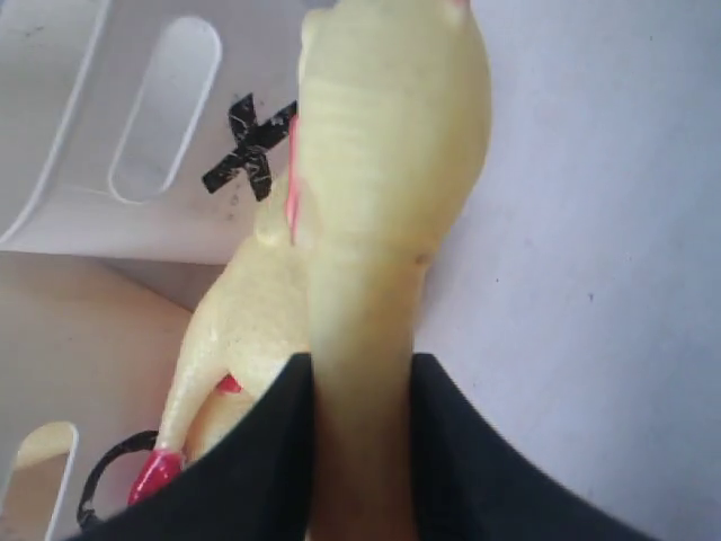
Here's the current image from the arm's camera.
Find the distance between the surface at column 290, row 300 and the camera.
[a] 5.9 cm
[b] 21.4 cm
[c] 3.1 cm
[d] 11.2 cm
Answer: [b] 21.4 cm
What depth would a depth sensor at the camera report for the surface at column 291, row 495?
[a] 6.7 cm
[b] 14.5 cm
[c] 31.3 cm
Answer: [a] 6.7 cm
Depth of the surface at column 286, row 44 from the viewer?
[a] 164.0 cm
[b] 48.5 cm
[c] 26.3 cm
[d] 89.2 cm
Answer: [c] 26.3 cm
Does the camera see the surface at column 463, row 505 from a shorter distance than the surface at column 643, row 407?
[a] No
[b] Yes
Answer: [b] Yes
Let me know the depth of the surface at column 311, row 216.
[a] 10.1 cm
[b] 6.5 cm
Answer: [a] 10.1 cm
